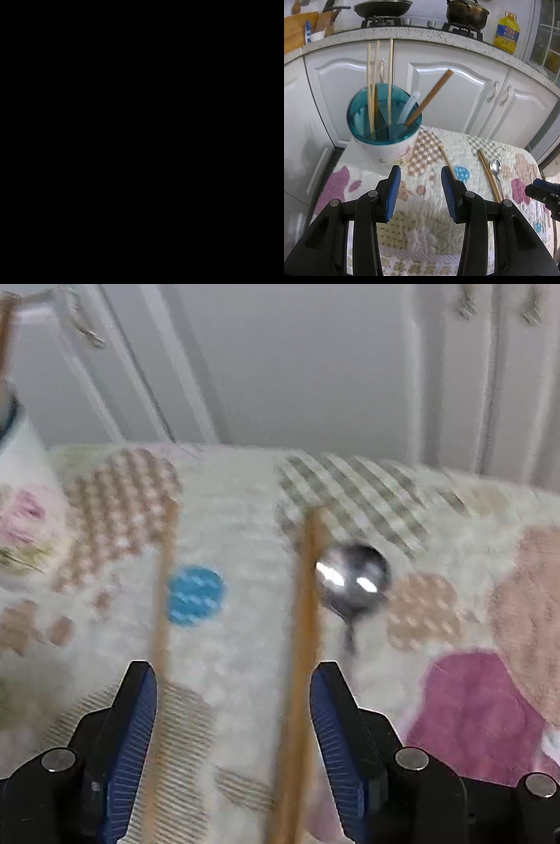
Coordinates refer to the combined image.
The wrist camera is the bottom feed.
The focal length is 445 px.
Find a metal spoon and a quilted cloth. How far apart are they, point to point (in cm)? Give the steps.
Metal spoon: pixel (352, 581), depth ≈ 24.3 cm
Quilted cloth: pixel (547, 628), depth ≈ 19.5 cm
Gap across the image ≈ 10.7 cm
Depth gap = 24.3 - 19.5 = 4.8 cm
Total distance = √(gap across the image² + depth gap²) = √(10.7² + 4.8²) = 11.7 cm
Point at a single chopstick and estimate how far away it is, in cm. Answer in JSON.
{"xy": [159, 628], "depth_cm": 26.8}
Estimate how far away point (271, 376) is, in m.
0.50
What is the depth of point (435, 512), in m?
0.26
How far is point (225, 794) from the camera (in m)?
0.20
